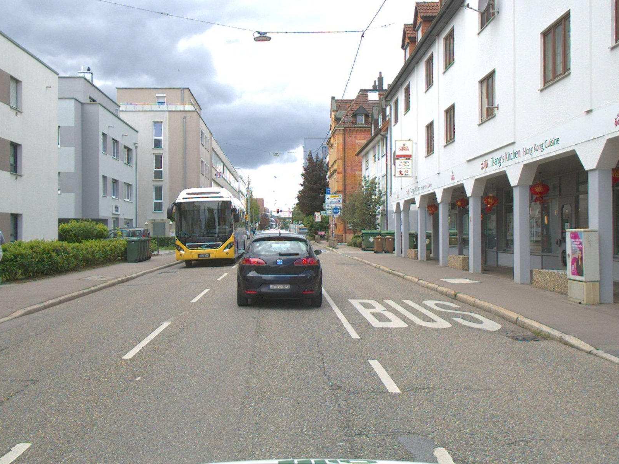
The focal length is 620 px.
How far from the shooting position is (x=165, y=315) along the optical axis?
11505mm

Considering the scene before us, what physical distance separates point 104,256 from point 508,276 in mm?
15708

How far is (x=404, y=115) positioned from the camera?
1315 inches

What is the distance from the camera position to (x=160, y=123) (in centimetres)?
5687

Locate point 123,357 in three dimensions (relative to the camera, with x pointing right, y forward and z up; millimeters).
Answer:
(-2331, 7793, -1501)

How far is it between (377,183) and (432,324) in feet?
124

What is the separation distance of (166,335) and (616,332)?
6.67 m

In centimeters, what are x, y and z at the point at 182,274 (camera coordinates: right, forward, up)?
(-466, 2275, -148)

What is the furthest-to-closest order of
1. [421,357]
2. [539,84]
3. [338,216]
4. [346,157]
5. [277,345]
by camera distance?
1. [346,157]
2. [338,216]
3. [539,84]
4. [277,345]
5. [421,357]

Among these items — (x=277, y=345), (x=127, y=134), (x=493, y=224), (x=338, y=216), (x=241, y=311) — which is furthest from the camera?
(x=338, y=216)

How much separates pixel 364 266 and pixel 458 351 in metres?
18.9

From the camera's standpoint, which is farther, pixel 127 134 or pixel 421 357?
pixel 127 134

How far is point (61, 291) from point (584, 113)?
12.7m

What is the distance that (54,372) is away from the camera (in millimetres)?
7017

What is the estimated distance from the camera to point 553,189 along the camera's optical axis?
21.2 meters

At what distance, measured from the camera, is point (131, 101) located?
191ft

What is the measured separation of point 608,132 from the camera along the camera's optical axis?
39.6 feet

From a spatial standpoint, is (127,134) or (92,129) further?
(127,134)

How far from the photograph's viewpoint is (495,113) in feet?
61.3

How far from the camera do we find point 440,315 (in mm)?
11839

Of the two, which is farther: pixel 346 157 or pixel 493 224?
pixel 346 157

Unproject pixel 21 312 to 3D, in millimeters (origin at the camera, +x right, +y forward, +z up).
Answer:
(-5558, 11954, -1486)

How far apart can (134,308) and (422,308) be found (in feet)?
19.4
